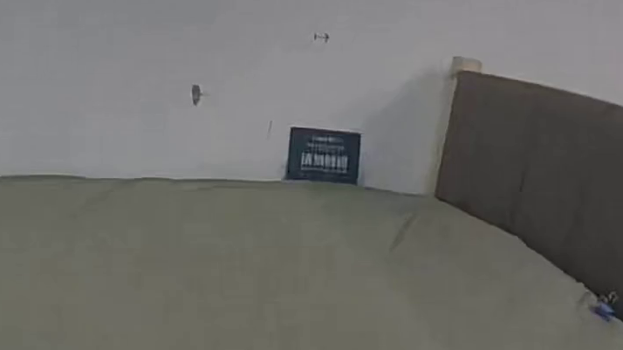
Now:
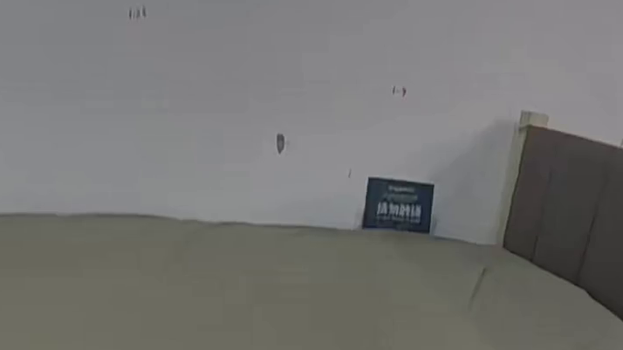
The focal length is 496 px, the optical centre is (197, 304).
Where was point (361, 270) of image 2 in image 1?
[274, 224]
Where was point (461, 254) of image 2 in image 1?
[385, 204]
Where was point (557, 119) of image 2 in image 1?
[491, 64]
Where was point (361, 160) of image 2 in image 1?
[283, 110]
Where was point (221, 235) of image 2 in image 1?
[133, 192]
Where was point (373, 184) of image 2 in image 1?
[296, 134]
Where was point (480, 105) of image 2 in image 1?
[409, 52]
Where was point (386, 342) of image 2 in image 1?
[290, 294]
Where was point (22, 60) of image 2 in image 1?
out of view
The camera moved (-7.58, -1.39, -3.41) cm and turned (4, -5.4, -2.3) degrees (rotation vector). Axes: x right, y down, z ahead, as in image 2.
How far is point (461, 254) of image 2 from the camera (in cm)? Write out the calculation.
Match in image 1: (385, 204)
Lens distortion: too large to triangulate
Estimated depth ~ 95.8 cm
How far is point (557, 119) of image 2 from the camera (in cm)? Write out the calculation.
Match in image 1: (491, 64)
Lens distortion: too large to triangulate
Estimated depth ~ 101.8 cm
